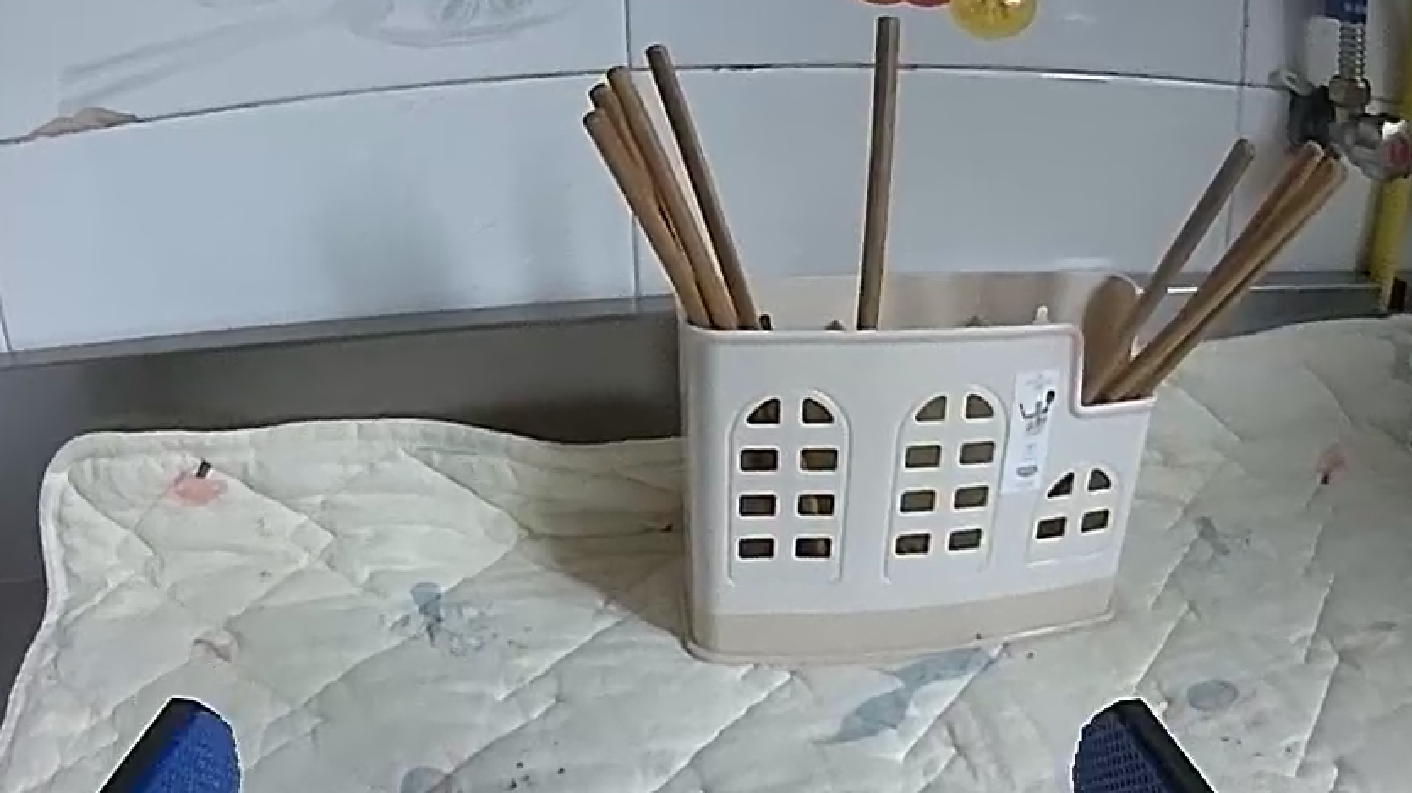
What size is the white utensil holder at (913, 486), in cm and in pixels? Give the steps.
True size ≈ 15.6 cm
Opposite edges: (913, 275), (923, 652)
Size in the image = sqrt((923 - 913)^2 + (652 - 275)^2) = 377 px
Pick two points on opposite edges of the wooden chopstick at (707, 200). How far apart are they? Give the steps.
True size ≈ 10.2 cm
Opposite edges: (655, 44), (751, 328)
Size in the image = sqrt((751 - 655)^2 + (328 - 44)^2) = 300 px
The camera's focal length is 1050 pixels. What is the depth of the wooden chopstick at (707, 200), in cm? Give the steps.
Distance = focal length * true size / size in the image = 1050 * 10.2 / 300 = 35.7 cm
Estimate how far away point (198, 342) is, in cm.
46.6
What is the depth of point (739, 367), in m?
0.37
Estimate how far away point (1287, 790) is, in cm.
31.5
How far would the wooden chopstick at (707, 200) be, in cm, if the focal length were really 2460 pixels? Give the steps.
Distance = focal length * true size / size in the image = 2460 * 10.2 / 300 = 83.6 cm
